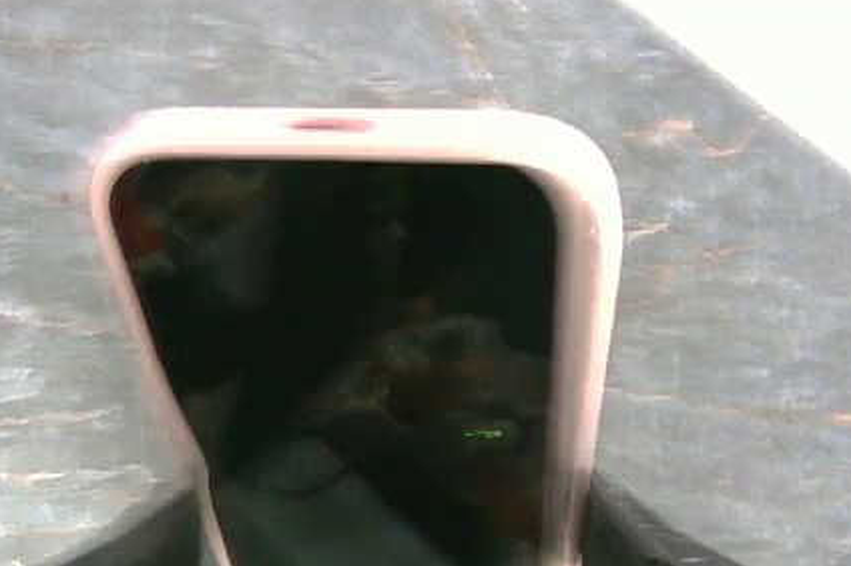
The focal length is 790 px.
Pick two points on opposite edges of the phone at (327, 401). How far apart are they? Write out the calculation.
Physical size ≈ 7.7 cm
Endpoints: (161, 401), (601, 401)
Size in pixels = 601 − 161 = 440 px
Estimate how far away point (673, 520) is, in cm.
46.0
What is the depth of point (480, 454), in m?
0.138
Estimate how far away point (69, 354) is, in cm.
30.5
